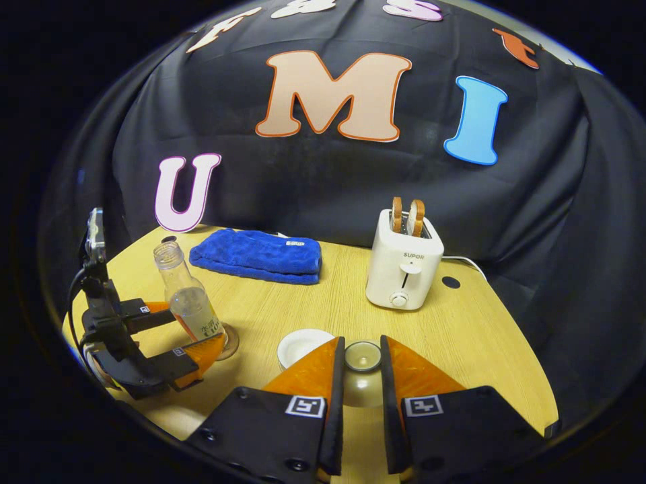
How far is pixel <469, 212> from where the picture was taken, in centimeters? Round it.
50 centimeters
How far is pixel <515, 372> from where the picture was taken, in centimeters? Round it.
20 centimeters
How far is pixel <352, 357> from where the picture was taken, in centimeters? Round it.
12 centimeters
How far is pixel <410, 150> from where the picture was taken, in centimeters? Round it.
49 centimeters
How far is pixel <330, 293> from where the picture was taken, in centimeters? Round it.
46 centimeters
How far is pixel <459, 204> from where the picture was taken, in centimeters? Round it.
51 centimeters
